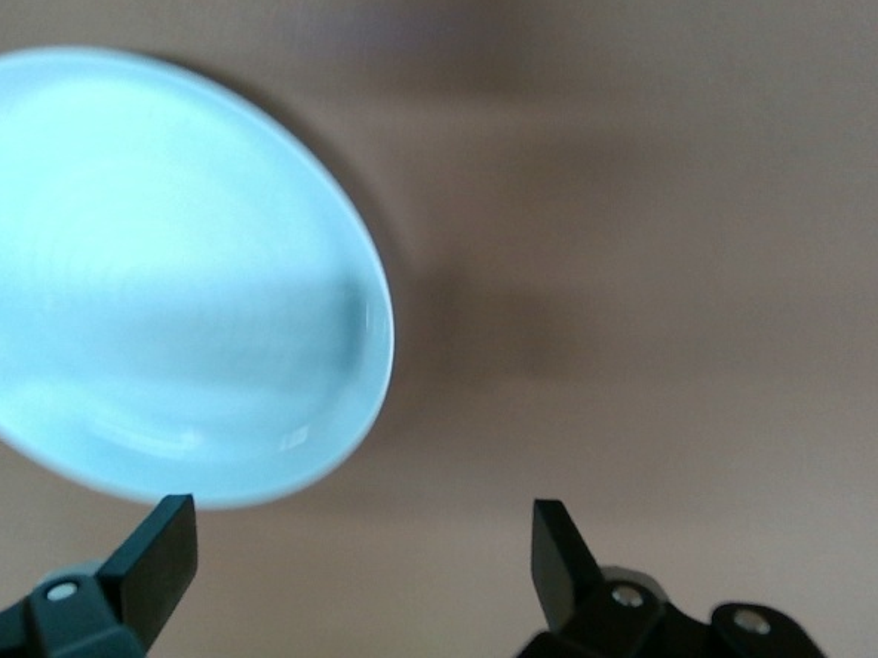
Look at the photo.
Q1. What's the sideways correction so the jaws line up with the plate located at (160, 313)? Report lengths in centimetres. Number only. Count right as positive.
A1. -8.4

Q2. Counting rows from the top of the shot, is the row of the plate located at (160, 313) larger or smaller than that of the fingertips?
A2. smaller

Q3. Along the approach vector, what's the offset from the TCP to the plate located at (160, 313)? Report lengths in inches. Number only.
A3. 2.5

